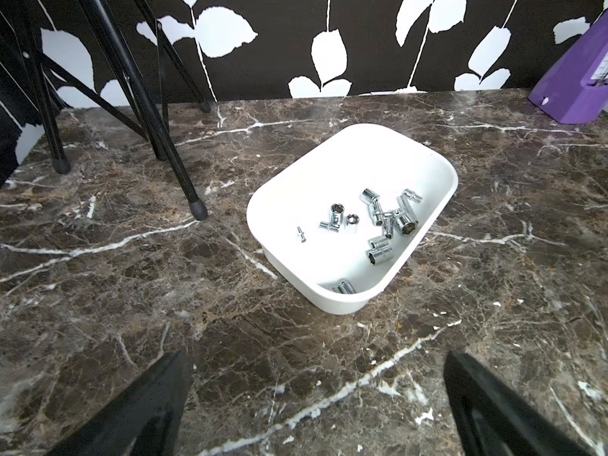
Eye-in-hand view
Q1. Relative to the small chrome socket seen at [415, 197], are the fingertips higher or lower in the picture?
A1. lower

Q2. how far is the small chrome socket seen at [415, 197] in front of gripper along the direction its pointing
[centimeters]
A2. 27.6 cm

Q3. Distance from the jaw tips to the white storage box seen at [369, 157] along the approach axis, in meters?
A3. 0.328 m

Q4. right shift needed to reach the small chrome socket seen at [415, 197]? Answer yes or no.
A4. yes

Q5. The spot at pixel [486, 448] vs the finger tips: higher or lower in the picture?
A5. lower

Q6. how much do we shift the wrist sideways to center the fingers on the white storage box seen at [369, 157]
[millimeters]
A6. right: 75 mm

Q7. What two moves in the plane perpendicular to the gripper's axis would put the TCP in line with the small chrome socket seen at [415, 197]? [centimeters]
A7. right: 13.5 cm / down: 5.5 cm

